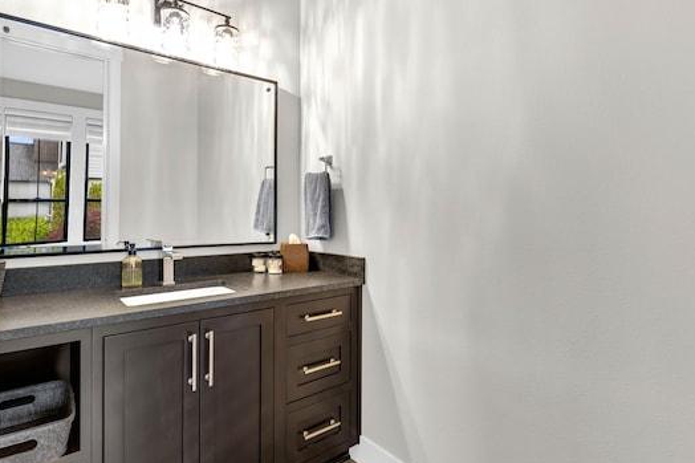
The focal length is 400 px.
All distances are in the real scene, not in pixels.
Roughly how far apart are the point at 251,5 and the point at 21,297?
6.11 ft

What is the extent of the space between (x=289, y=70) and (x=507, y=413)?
211 cm

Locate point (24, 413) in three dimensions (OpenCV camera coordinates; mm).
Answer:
(-1146, 643, 1404)

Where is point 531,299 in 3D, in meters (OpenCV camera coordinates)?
(0.64, 0.24, 1.44)

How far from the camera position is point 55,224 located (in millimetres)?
1663

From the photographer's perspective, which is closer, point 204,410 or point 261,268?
point 204,410

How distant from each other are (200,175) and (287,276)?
71 cm

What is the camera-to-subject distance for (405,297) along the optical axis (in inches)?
74.0

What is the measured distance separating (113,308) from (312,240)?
117 centimetres

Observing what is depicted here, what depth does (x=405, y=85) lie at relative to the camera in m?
1.83

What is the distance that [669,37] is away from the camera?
3.67 feet

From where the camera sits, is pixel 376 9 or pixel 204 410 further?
pixel 376 9

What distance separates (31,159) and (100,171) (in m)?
0.25

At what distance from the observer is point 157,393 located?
144 centimetres

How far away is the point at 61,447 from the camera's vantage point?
1266mm

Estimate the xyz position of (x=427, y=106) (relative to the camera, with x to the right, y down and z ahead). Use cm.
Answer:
(35, -54, 174)

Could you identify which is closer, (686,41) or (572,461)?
(686,41)

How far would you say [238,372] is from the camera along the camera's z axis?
5.38 ft

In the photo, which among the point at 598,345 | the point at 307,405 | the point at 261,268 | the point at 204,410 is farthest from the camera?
the point at 261,268

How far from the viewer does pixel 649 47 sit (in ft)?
3.78

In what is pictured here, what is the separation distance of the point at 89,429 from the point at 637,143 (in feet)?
6.28

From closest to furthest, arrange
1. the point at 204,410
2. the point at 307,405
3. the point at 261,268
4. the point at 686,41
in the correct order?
1. the point at 686,41
2. the point at 204,410
3. the point at 307,405
4. the point at 261,268

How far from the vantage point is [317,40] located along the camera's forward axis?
2.32 m
